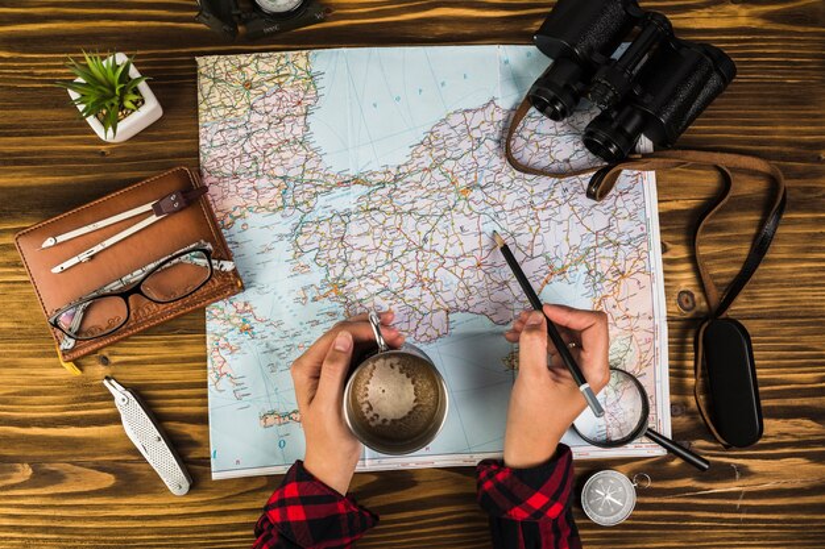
[request] Distance from the eyeglasses seen at (142, 285) to the metal coffee cup seen at (396, 398), in meters? Leave out the unit.
[reply] 0.240
[request] Report the point-to-point distance between point (166, 457) and the metal tool in leather case seen at (156, 216). Use meters. Leave out the unit.
[reply] 0.201
[request] is the metal coffee cup nearer to camera compared to point (166, 457)
[reply] yes
[request] Quick one: depth of the eyeglasses, in meters? Leave out the unit.
[reply] 0.686
[request] At what distance from the camera does the metal tool in leather case seen at (156, 216) appear, in meters? Leave out the unit.
[reply] 0.687
[request] What's the range from the camera to point (772, 163), in meters? Leave out the unit.
[reply] 0.734
